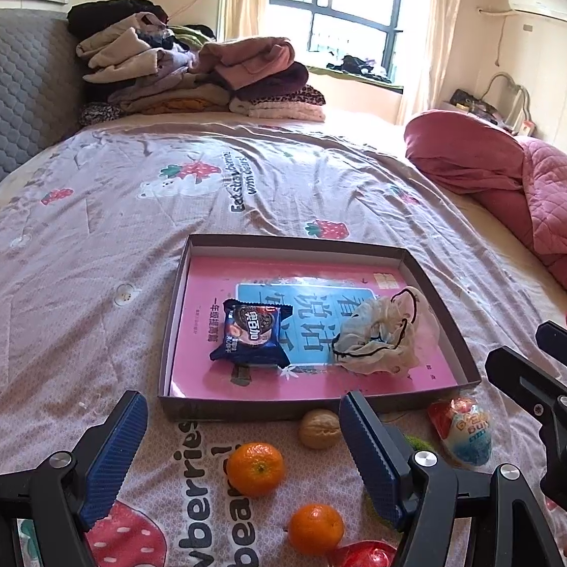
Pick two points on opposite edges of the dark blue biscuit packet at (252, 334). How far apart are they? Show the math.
Actual size ~ 6.1 cm
Edges: (249, 366), (256, 302)
Size in the image = sqrt((256 - 249)**2 + (366 - 302)**2) = 64 px
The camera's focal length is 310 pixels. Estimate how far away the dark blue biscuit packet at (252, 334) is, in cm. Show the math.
Depth = focal length * actual size / size in the image = 310 * 6.1 / 64 = 29.5 cm
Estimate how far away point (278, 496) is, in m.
0.200
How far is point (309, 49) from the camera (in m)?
2.133
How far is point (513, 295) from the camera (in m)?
0.379
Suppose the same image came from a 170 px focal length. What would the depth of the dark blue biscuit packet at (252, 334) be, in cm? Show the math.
Depth = focal length * actual size / size in the image = 170 * 6.1 / 64 = 16.2 cm
